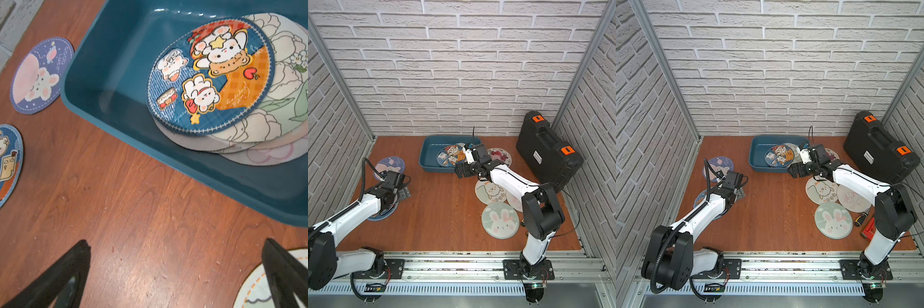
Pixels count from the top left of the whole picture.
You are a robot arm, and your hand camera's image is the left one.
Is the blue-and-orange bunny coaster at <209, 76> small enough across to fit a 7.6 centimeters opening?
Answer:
nope
